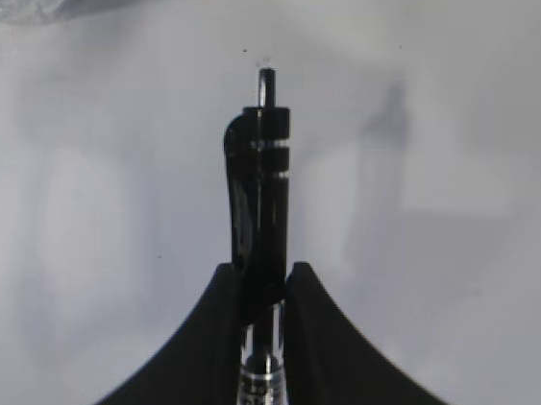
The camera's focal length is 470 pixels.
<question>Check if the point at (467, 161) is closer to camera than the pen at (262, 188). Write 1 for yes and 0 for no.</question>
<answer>0</answer>
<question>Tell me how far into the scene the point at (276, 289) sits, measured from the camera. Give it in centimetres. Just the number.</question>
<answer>11.3</answer>
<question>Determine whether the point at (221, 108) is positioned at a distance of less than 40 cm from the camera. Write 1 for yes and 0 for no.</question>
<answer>1</answer>
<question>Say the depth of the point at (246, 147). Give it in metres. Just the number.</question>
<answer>0.106</answer>
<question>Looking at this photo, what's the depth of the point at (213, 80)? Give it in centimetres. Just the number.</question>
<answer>18.8</answer>
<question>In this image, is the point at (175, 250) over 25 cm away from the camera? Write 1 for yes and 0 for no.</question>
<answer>0</answer>
